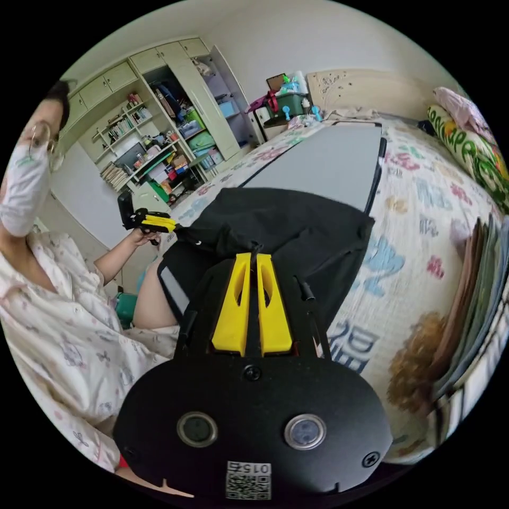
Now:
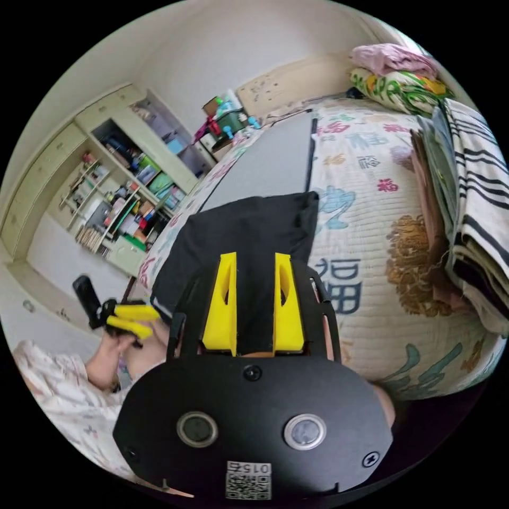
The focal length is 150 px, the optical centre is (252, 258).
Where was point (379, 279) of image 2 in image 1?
[383, 363]
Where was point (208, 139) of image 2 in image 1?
[262, 113]
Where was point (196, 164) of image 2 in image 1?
[243, 133]
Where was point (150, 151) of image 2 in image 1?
[200, 107]
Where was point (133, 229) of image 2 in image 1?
[161, 178]
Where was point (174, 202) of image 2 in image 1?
[210, 163]
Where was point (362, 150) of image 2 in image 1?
[426, 208]
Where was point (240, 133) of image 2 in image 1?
[299, 119]
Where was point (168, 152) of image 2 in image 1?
[218, 114]
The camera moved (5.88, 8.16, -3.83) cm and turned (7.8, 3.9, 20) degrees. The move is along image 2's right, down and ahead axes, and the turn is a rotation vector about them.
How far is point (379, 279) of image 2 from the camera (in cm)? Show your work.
Same point in image 1: (383, 363)
Lens distortion: too large to triangulate
Depth ≈ 19.1 cm
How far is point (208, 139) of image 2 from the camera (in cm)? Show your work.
Same point in image 1: (262, 113)
Lens distortion: too large to triangulate
Depth ≈ 203.2 cm
